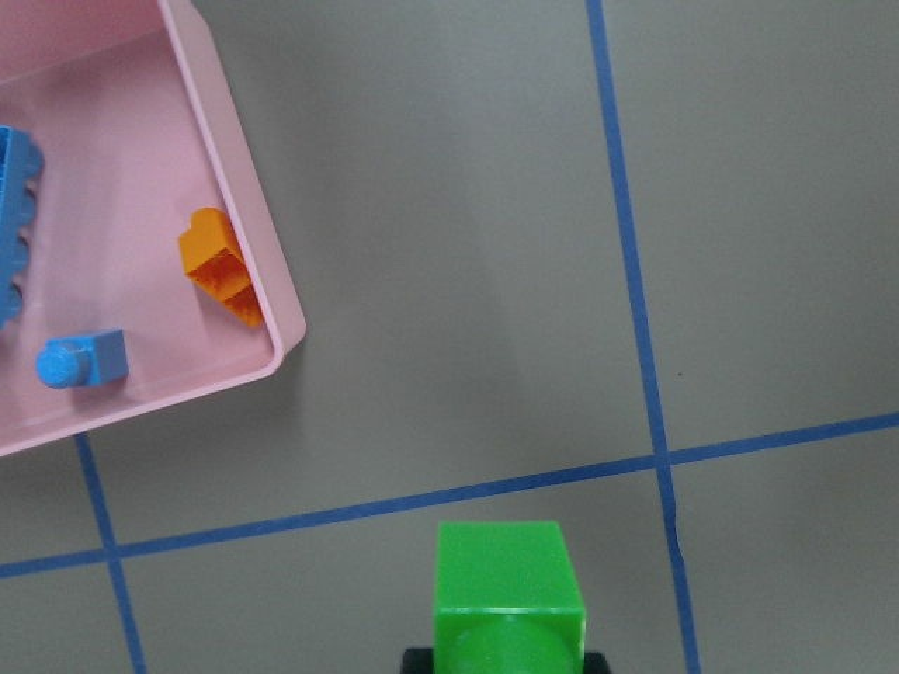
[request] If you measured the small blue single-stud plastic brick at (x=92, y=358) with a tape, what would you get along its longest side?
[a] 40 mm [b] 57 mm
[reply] b
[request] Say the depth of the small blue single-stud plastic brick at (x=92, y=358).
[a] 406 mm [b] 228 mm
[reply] a
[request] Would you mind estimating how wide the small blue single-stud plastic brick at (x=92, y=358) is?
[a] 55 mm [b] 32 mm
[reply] b
